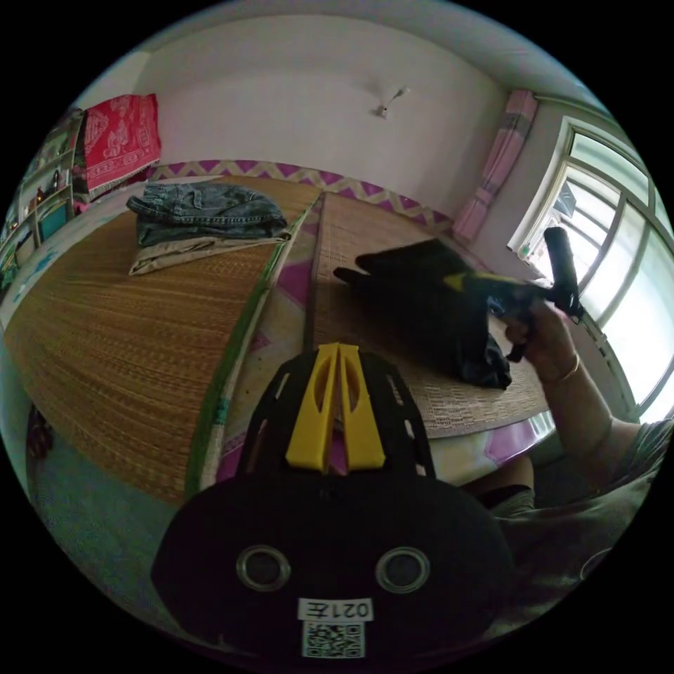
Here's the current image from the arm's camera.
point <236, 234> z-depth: 425 mm.
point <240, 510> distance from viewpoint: 40 mm.
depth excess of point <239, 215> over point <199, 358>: 165 mm.
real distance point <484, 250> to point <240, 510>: 2379 mm.
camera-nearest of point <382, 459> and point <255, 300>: Point <382, 459>.
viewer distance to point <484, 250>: 1593 mm.
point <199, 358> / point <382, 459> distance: 285 mm.
